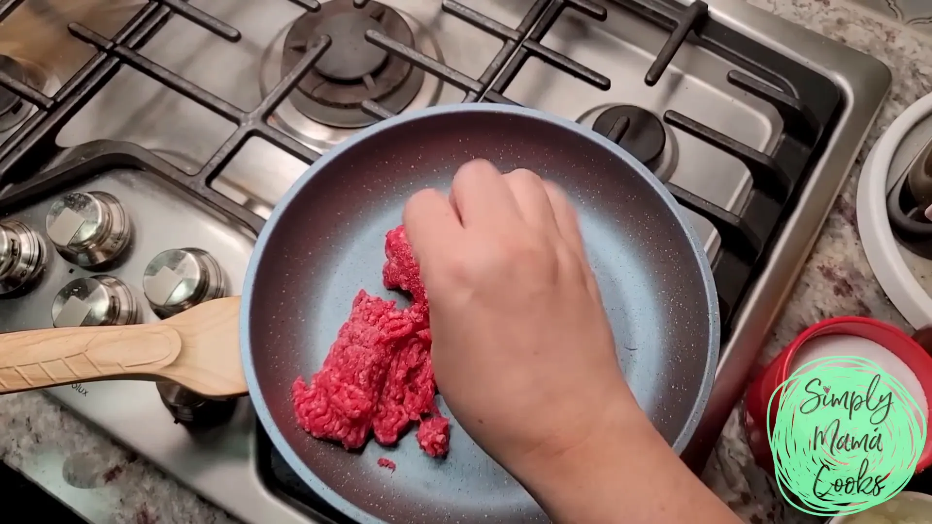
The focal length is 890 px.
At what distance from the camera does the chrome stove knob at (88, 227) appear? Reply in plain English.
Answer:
The camera sees the chrome stove knob at (88, 227) at a depth of 0.504 metres.
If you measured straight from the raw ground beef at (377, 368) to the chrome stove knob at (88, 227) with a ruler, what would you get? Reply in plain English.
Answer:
Measured point to point, the raw ground beef at (377, 368) and the chrome stove knob at (88, 227) are 0.183 metres apart.
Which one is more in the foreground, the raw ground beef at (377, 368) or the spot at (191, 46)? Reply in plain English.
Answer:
Looking at the raw ground beef at (377, 368) and the spot at (191, 46), the camera sits closer to the raw ground beef at (377, 368).
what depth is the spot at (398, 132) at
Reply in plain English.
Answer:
The depth of the spot at (398, 132) is 0.536 metres.
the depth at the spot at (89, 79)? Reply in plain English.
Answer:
In this image, the depth of the spot at (89, 79) is roughly 0.555 metres.
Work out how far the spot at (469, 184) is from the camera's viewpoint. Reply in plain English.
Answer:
The z-distance from the camera to the spot at (469, 184) is 0.438 metres.
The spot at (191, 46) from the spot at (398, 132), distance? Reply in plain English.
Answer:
Straight-line distance, the spot at (191, 46) to the spot at (398, 132): 0.179 metres.
